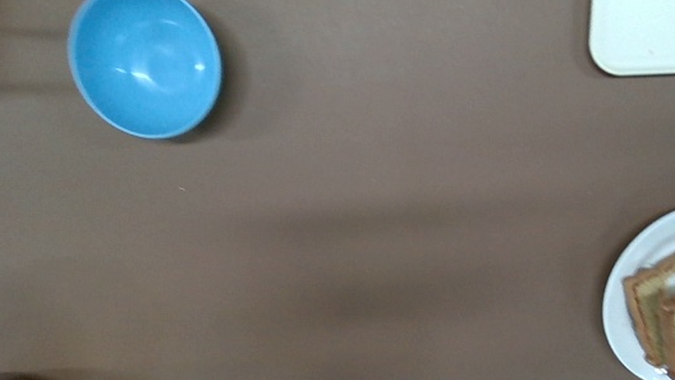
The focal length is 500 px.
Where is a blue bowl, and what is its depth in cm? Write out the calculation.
Pixel: (143, 50)
Edges: (94, 110), (194, 9)
Size in pixels = sqrt((194 - 94)^2 + (110 - 9)^2) = 142 px
Real size ≈ 13.4 cm
Distance from the camera = focal length * real size / size in pixels = 500 * 13.4 / 142 = 47.2 cm
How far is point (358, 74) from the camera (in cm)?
50.4
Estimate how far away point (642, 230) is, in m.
0.552
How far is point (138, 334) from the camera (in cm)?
58.0
